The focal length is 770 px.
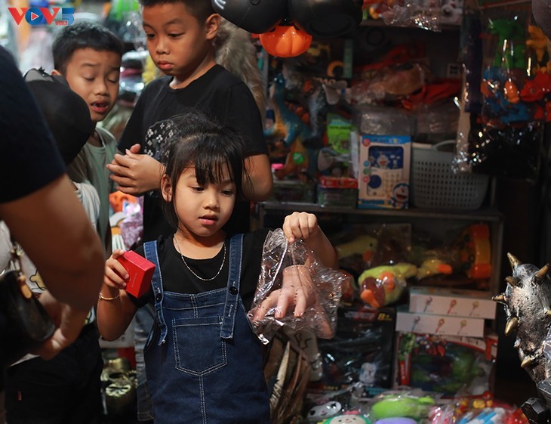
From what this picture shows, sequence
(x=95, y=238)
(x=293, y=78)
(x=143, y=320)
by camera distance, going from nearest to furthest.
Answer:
(x=95, y=238)
(x=143, y=320)
(x=293, y=78)

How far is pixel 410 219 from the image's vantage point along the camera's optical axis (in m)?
3.55

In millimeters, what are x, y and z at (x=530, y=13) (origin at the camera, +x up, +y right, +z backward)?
(683, 883, -2648)

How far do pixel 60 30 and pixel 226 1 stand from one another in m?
0.77

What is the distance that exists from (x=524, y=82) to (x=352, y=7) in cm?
83

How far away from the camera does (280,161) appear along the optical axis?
3535 mm

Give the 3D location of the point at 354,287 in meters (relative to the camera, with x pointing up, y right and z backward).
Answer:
(-0.32, 0.34, -3.29)

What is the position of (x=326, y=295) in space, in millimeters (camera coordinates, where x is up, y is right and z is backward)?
(-215, 132, -1986)

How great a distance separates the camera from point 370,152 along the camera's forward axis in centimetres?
325

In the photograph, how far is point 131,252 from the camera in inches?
74.3

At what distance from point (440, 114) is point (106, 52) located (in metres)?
1.47

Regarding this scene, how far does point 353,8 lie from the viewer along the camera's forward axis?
7.09 ft

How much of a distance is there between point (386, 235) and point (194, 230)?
1.67 meters

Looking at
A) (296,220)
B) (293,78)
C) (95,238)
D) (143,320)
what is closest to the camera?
(95,238)

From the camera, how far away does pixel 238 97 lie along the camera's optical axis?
2.25 m

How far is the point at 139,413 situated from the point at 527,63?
1.83 metres

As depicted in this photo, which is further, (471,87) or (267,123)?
(267,123)

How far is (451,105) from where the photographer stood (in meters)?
3.29

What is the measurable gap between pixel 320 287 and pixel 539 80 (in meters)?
1.20

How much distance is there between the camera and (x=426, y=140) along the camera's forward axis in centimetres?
328

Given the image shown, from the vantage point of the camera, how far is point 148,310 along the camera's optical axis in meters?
2.86

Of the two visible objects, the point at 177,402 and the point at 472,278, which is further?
the point at 472,278

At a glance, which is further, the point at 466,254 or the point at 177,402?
the point at 466,254
